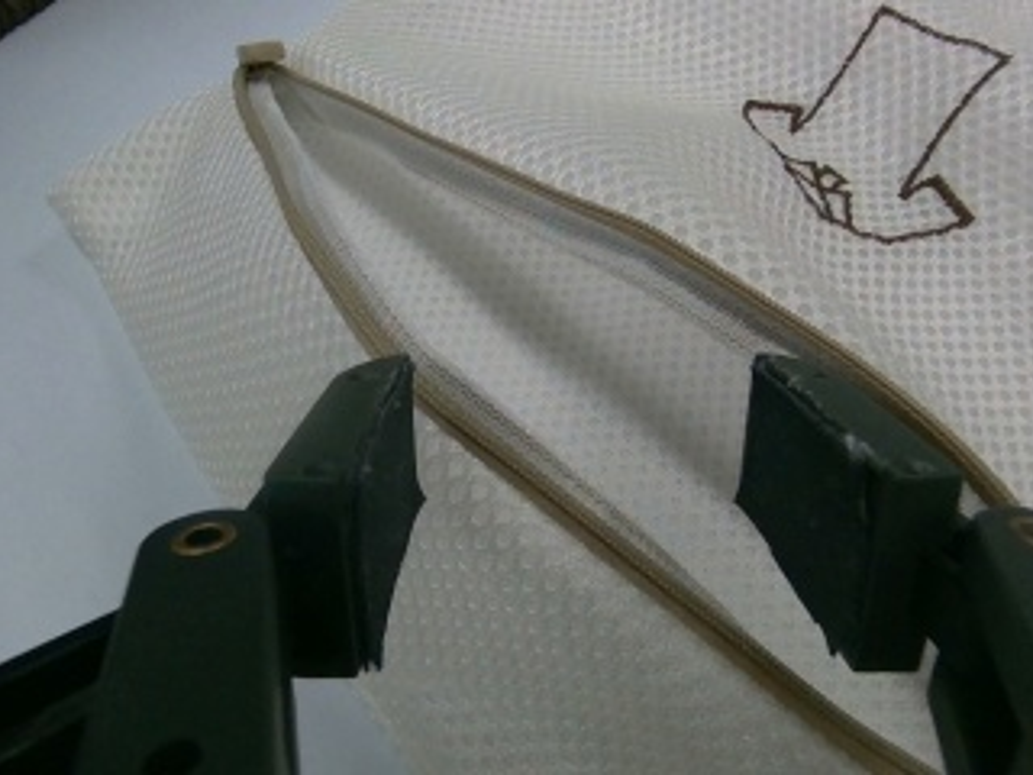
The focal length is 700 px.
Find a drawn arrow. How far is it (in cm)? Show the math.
Position in the image: (857, 143)
Edges: (806, 199), (1009, 56)
Apparent size = √((1009 − 806)² + (199 − 56)²) = 248 px
True size ≈ 5.8 cm
Depth = focal length × true size / apparent size = 700 × 5.8 / 248 = 16.4 cm
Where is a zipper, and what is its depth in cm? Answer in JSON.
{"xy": [369, 321], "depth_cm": 13.4}
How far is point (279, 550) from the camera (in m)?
0.071
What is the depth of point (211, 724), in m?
0.049
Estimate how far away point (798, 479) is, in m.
0.087
